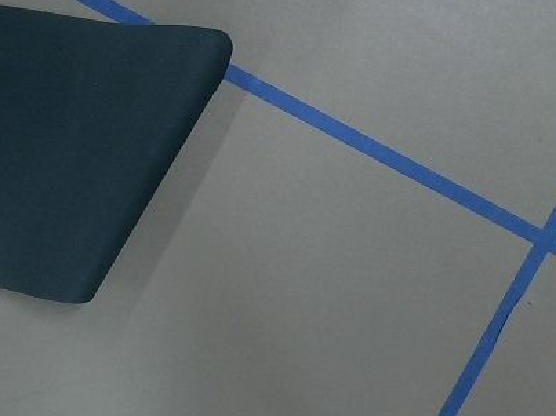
- What is the distance between the camera and pixel (x=73, y=349), in meters?
- roughly 0.38 metres
- what is distance between pixel (x=127, y=265) and pixel (x=73, y=349)
(in meters)
- roughly 0.06 metres
- camera to pixel (x=91, y=358) distance pls
(in meters)
- roughly 0.39 metres
- the depth at pixel (x=127, y=265), in meters?
- roughly 0.38 metres
